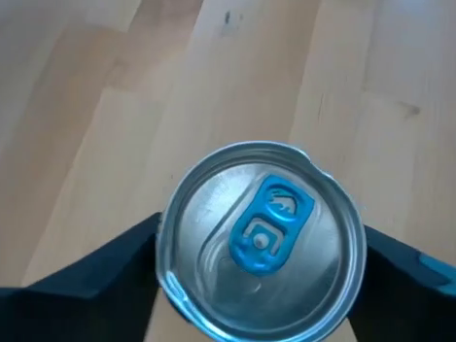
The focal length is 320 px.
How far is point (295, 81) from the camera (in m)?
0.243
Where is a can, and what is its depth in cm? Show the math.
Location: (262, 243)
Edge pixels: (157, 240), (365, 240)
Size in pixels = 365 - 157 = 208 px
Actual size ≈ 5.3 cm
Distance from the camera = focal length × actual size / size in pixels = 320 × 5.3 / 208 = 8.2 cm
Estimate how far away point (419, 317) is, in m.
0.060
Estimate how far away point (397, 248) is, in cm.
7.6
